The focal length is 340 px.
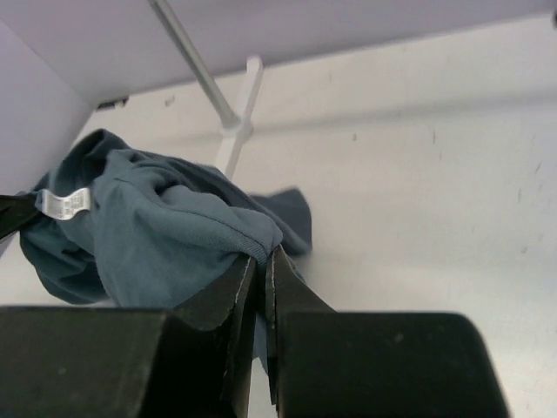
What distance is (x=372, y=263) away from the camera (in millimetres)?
400

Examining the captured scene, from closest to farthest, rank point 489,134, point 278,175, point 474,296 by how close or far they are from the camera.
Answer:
point 474,296
point 489,134
point 278,175

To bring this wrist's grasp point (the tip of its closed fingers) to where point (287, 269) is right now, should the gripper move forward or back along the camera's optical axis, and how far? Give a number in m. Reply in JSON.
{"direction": "back", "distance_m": 0.038}

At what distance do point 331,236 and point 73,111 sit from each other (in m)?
0.81

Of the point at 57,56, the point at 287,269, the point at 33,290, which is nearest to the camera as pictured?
the point at 287,269

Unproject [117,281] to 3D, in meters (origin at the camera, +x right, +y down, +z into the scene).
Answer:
(-0.077, 0.032, 0.162)

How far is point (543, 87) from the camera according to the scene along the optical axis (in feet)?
1.44

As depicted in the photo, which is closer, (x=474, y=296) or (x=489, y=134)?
(x=474, y=296)

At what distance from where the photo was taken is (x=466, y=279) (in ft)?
1.16

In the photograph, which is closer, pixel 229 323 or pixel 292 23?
pixel 229 323

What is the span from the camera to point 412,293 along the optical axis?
0.37 metres

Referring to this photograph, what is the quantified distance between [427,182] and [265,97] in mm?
348

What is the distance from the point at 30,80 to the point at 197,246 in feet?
2.98

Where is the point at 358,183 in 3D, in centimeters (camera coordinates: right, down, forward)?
(10.8, -4.2, 46.5)

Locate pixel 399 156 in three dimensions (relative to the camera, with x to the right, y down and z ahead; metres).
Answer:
(0.165, -0.079, 0.463)

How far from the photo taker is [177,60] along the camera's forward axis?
76.0cm

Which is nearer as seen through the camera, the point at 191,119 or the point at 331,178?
the point at 331,178

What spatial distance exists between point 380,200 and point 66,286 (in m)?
0.37

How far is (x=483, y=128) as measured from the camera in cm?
43.9

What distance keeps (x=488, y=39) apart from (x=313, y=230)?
40.2cm

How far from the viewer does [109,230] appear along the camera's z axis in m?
0.16

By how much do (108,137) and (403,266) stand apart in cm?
32.4

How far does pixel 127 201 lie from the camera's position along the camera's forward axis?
0.513 ft

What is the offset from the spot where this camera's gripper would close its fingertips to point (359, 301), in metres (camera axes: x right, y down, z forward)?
(0.097, 0.082, 0.233)

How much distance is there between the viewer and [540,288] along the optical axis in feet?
1.07

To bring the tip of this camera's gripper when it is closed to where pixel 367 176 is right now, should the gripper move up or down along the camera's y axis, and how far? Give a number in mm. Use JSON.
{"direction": "up", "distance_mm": 68}

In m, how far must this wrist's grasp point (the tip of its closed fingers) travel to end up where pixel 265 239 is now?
0.02
